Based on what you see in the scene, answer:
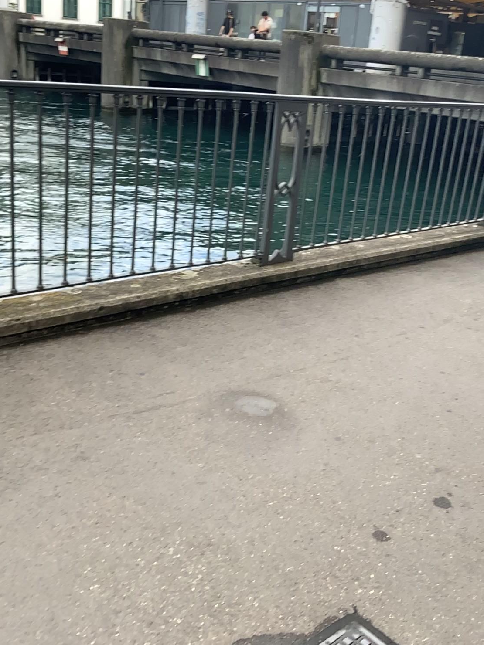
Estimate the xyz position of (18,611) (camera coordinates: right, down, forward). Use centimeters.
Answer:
(-54, 70, 177)

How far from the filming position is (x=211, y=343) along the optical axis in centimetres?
338

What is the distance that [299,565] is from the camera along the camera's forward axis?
6.54 feet

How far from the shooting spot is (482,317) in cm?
408

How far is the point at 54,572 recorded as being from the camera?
6.22ft

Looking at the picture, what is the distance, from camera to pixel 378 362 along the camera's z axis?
336 cm

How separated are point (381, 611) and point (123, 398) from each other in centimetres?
134

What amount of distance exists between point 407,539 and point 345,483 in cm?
31

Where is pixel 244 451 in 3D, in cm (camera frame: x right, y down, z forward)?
(1, 46, 253)

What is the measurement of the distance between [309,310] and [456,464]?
1.53 metres

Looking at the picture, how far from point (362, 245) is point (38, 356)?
2503mm

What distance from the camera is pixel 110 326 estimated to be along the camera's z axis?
3.46m

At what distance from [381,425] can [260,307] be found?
4.25 feet

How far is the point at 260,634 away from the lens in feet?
5.76

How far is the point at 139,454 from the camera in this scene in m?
2.44

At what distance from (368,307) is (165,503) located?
2.18m

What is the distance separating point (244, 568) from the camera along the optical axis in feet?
6.45

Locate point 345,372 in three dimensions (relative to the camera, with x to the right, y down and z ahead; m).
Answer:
(0.48, 0.23, 3.22)
